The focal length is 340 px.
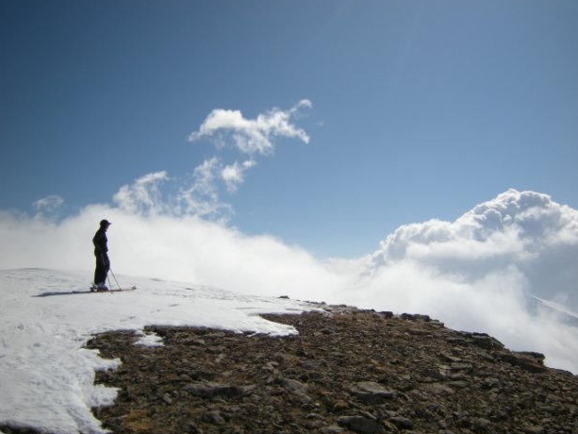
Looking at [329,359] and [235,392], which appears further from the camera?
[329,359]

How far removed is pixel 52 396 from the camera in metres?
6.56

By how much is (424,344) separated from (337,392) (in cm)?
604

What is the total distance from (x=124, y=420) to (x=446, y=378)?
787 cm

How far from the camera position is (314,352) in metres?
10.3

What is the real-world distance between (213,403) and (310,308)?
13.1 metres

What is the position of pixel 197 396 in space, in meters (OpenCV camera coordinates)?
(-1.89, 3.73, 7.02)

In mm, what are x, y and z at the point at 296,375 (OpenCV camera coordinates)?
(178, 3926, 8450)

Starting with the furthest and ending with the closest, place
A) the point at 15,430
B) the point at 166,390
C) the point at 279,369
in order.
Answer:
1. the point at 279,369
2. the point at 166,390
3. the point at 15,430

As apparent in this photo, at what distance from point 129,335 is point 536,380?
473 inches

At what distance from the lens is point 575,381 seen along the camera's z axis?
34.7 feet

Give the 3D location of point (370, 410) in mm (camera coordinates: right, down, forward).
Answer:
(1648, 3987, 7040)

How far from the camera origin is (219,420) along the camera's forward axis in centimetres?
620

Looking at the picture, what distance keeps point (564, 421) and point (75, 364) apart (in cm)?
1112

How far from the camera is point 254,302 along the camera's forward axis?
63.5ft

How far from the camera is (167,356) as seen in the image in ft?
29.7

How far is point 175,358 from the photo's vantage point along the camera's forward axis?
888 centimetres

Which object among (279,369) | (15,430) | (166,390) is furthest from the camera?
(279,369)

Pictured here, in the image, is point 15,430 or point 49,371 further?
point 49,371

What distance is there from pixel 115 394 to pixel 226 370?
101 inches

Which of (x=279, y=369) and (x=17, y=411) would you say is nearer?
(x=17, y=411)

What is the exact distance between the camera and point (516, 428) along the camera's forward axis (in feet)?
23.5

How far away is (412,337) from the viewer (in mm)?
13352
